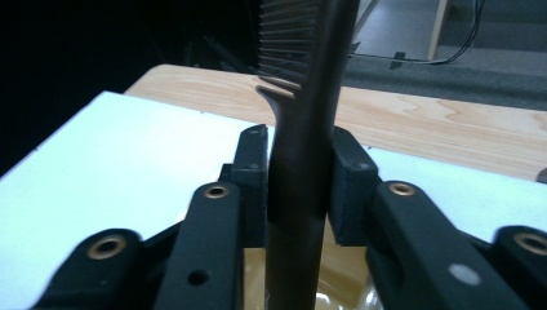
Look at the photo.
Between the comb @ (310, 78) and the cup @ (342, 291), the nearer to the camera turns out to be the comb.
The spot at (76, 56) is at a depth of 0.886m.
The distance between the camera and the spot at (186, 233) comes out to 0.061m.
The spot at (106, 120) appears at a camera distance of 0.372m.
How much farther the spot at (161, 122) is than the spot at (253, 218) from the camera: 0.264m.
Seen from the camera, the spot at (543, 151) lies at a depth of 0.239m.
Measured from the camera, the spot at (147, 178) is 0.291m away.
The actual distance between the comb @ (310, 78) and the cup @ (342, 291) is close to 0.157m.
